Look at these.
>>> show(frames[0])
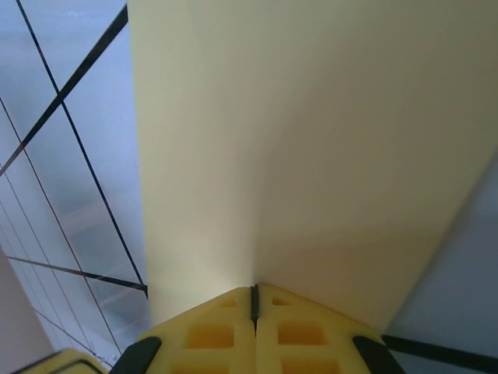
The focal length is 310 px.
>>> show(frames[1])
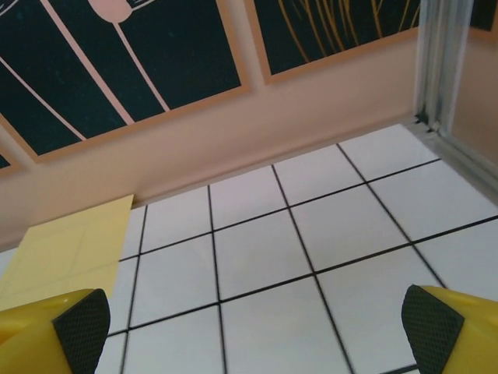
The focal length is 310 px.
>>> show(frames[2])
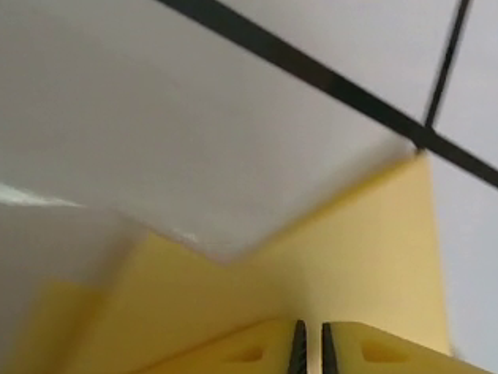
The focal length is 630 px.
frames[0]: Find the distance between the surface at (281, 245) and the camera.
The camera is 8.2 centimetres from the surface at (281, 245).
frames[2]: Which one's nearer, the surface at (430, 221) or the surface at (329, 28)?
Going with the surface at (329, 28).
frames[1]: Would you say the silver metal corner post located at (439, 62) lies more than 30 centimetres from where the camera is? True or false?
true
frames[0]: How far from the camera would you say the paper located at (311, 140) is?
6.5 centimetres, roughly.
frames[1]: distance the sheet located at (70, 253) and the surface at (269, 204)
Looks like 29.3 centimetres.
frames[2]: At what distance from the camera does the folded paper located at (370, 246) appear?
10.8 centimetres, roughly.
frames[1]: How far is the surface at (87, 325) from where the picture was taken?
About 8.3 centimetres from the camera.
